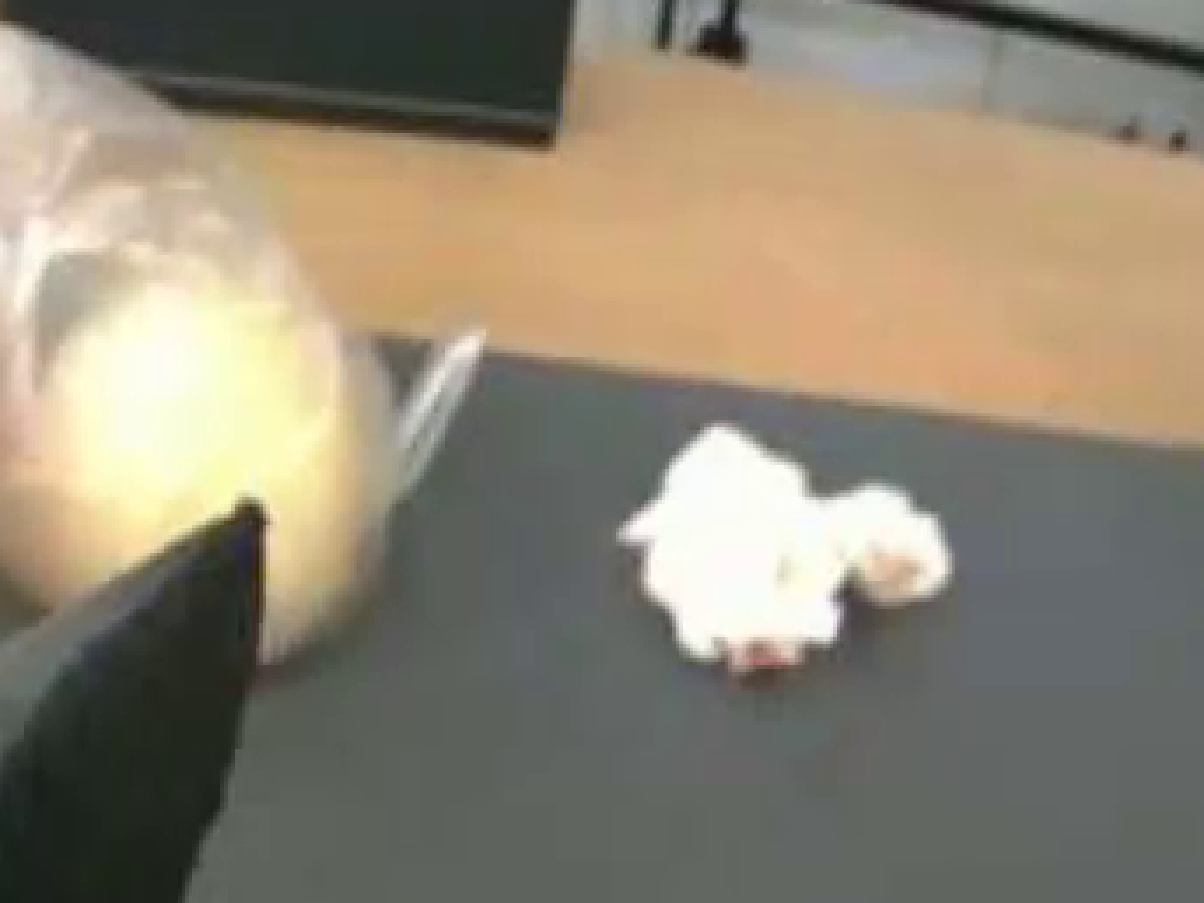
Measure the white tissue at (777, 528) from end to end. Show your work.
Real span ≈ 6.4 cm
Opposite edges: (728, 427), (832, 641)
Span in the image = √((832 − 728)² + (641 − 427)²) = 238 px
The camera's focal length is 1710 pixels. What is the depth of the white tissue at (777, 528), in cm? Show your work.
Distance from the camera = focal length × real span ÷ span in the image = 1710 × 6.4 ÷ 238 = 46.0 cm
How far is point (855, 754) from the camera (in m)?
0.41
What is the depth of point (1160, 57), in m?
3.37
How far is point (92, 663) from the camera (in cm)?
10.3
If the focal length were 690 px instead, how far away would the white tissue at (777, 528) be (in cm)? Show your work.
Distance from the camera = focal length × real span ÷ span in the image = 690 × 6.4 ÷ 238 = 18.6 cm
